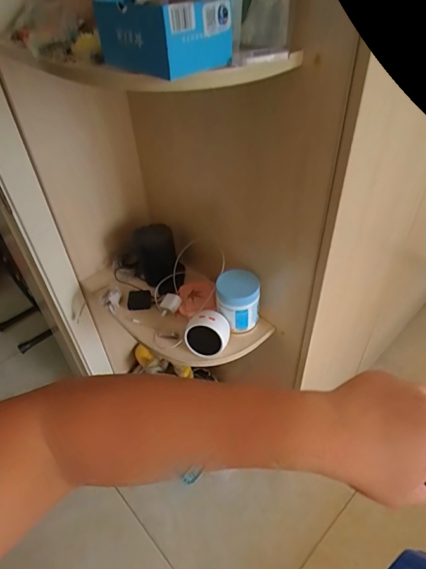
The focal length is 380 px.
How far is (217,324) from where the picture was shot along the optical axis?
0.82m

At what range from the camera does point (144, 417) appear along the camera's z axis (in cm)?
26.1

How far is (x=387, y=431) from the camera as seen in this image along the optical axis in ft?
0.81

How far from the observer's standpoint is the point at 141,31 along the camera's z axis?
0.42 m

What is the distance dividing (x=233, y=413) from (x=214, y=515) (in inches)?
45.24

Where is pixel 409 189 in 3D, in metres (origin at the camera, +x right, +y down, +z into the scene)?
(0.422, -0.203, 0.810)

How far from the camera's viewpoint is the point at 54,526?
1165 mm

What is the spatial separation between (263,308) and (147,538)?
0.82 meters

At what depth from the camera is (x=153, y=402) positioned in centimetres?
26.4

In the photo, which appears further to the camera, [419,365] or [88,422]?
[419,365]

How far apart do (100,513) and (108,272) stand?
2.493 feet

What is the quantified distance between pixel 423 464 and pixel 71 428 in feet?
0.75

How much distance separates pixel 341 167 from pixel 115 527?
1213 millimetres

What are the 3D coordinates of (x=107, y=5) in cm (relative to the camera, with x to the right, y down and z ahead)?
(-12.2, -32.3, 43.7)

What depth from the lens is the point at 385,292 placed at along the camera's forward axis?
109.9 centimetres

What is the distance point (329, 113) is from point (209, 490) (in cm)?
113.3

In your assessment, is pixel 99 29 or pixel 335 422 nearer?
pixel 335 422

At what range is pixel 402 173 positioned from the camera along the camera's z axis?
73.7cm

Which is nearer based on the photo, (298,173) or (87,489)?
(298,173)

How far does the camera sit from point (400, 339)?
162.6cm

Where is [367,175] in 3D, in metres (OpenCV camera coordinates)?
(0.255, -0.180, 0.622)

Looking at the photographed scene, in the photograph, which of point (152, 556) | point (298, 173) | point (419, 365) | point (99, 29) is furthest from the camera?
point (419, 365)

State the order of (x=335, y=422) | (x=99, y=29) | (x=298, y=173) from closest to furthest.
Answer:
(x=335, y=422) < (x=99, y=29) < (x=298, y=173)
